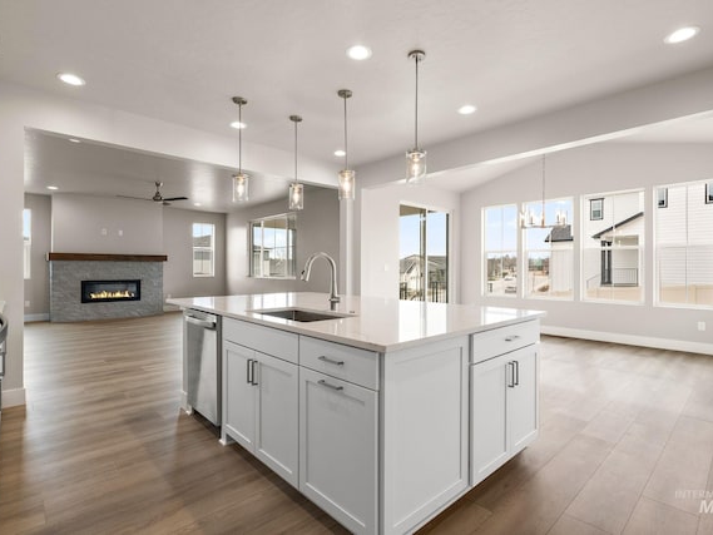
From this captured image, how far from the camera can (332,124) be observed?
13.9 ft

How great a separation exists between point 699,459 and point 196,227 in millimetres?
10276

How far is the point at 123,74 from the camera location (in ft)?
10.3

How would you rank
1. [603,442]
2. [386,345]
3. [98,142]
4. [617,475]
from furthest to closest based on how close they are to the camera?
[98,142], [603,442], [617,475], [386,345]

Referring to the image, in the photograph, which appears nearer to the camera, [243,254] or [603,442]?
[603,442]

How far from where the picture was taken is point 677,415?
9.92ft

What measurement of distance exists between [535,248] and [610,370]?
3.04 meters

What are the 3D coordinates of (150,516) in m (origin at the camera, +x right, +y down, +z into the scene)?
(-0.95, 1.15, 1.84)

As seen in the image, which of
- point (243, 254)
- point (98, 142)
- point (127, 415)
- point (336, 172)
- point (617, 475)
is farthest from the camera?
point (243, 254)

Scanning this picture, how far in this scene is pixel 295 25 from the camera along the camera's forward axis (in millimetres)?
2489

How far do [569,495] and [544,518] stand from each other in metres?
0.27

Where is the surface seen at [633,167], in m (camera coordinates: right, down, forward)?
(4.08, -1.47, 5.69)

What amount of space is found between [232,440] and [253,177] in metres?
4.36

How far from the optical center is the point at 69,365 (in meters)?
4.53

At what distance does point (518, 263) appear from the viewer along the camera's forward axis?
7.12 metres

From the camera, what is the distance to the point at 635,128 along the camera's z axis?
130 inches

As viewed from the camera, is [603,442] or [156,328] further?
[156,328]

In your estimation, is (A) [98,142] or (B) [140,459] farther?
(A) [98,142]

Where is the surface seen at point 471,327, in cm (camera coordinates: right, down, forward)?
(54, 28, 183)

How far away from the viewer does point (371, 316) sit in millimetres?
2254

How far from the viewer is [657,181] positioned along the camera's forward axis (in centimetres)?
547

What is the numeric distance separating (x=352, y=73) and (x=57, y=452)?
3.28 metres

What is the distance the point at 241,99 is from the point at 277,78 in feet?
1.83
